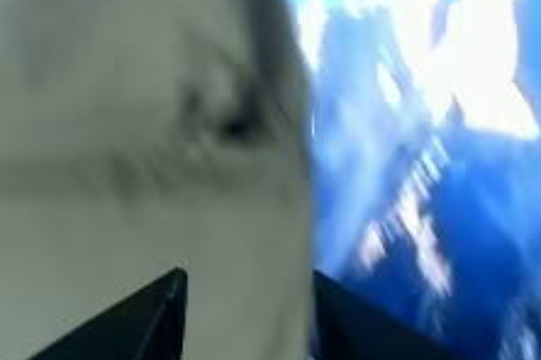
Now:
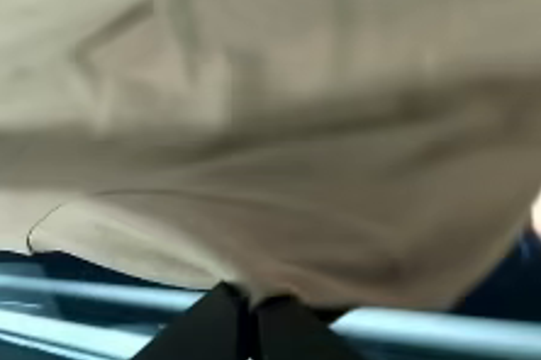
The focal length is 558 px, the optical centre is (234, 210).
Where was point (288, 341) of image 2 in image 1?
on the gripper
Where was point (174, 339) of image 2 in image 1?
on the gripper
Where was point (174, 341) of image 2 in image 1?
on the gripper
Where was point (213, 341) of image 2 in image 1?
on the gripper
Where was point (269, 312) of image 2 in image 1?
on the gripper
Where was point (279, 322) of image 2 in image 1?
on the gripper
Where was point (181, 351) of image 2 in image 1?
on the gripper
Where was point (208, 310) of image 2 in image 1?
on the gripper
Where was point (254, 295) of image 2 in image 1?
on the gripper
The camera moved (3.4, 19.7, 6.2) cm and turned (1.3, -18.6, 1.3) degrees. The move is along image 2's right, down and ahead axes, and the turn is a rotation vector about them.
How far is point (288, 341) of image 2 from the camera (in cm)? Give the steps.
Same point in image 1: it moves with the camera, so can't triangulate
Estimated depth ≈ 11.3 cm
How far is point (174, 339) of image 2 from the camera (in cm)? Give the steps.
Same point in image 1: it moves with the camera, so can't triangulate
Estimated depth ≈ 11.6 cm
